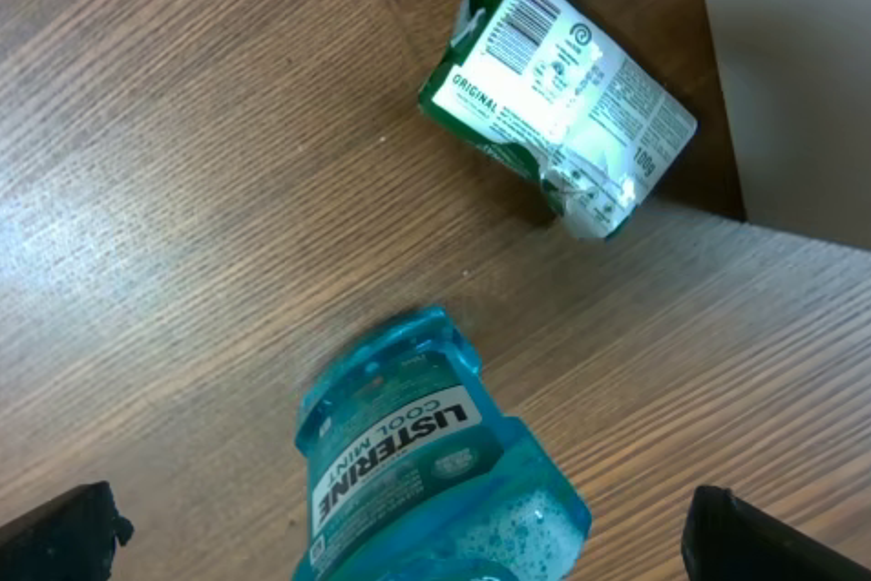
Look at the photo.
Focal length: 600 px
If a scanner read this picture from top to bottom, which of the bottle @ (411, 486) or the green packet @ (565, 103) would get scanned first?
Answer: The green packet
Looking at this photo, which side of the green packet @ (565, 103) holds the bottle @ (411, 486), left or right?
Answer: Left
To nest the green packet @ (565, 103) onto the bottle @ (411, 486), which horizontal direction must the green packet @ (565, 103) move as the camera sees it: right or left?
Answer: Left
